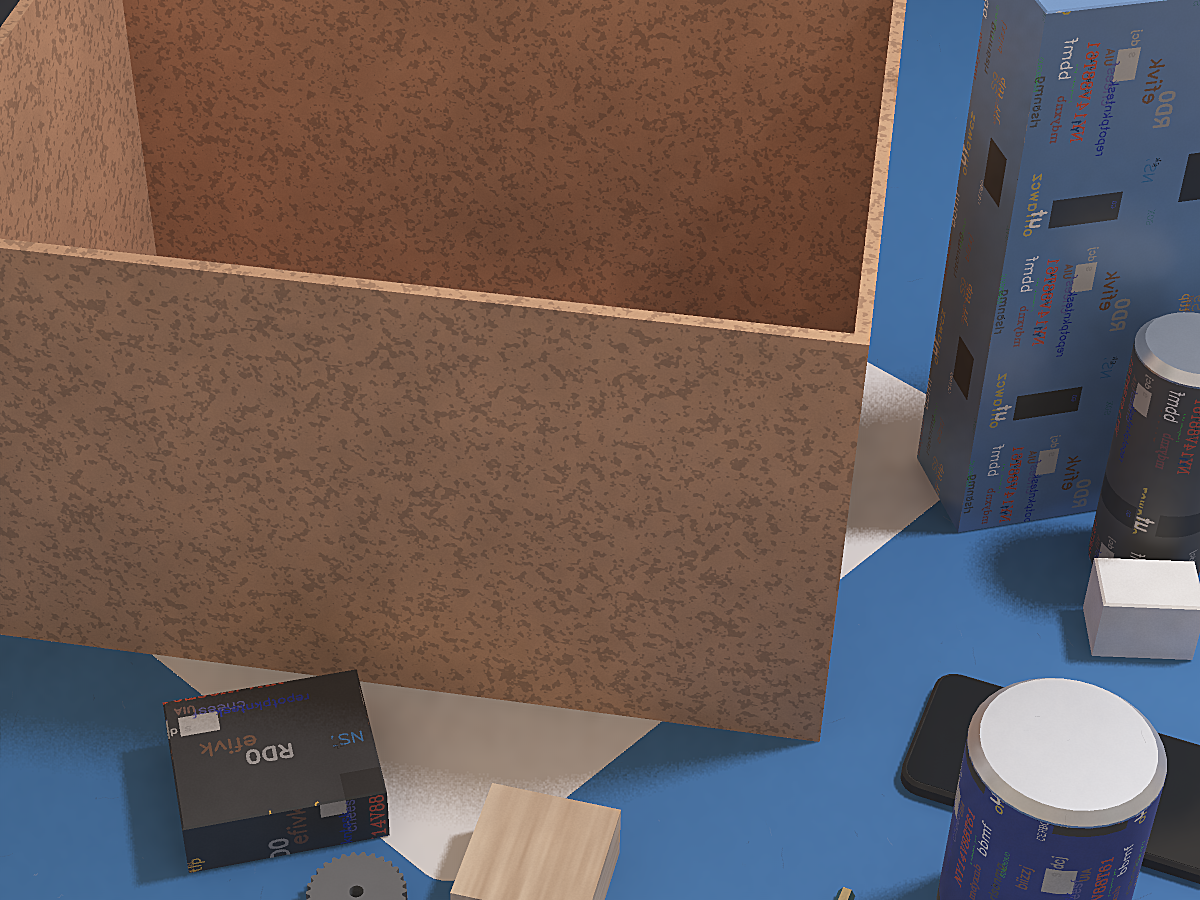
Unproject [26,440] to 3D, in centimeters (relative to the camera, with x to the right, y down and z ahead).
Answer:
(-24.1, -0.4, 93.1)

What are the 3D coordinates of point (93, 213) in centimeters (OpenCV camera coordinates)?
(-25.7, -12.0, 112.6)

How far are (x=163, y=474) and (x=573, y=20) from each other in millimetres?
326

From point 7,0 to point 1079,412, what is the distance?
2.287 ft

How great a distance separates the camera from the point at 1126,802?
2.646 feet

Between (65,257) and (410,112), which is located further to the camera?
(410,112)

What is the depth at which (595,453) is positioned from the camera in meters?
0.886

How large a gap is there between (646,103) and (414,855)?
410mm

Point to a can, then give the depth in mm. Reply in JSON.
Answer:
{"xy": [1155, 450], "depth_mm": 988}

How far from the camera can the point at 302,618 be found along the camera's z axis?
3.196 ft

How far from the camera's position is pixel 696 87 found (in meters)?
1.111

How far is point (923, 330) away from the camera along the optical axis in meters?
1.201

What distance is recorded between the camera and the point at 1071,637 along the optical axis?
40.37 inches

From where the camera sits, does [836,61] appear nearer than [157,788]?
No

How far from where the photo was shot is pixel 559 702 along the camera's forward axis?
983mm

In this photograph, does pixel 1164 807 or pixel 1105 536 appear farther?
pixel 1105 536

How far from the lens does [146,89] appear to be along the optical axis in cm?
116.4

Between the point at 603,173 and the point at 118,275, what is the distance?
0.352 meters

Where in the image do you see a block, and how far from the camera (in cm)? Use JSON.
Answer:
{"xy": [1143, 608], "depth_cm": 99.4}
